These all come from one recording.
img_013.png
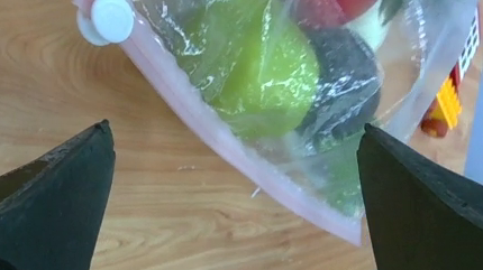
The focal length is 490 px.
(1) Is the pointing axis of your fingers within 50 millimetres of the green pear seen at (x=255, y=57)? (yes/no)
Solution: Yes
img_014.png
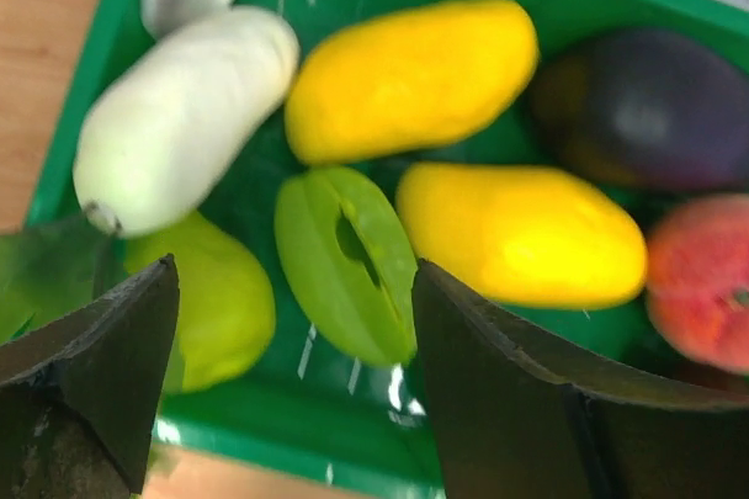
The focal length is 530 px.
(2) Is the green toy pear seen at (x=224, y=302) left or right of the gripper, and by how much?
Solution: Left 28 millimetres
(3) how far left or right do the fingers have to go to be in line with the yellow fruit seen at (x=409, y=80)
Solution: Right 47 millimetres
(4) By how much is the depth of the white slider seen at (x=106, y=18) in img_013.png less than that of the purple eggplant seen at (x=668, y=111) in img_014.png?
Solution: 70 millimetres
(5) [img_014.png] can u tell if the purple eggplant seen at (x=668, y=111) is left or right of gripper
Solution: Right
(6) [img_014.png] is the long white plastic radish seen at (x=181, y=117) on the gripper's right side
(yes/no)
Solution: No
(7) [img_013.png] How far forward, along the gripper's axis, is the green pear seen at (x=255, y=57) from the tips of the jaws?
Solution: 51 millimetres
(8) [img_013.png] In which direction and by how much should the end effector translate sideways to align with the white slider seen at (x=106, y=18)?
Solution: Left 39 millimetres
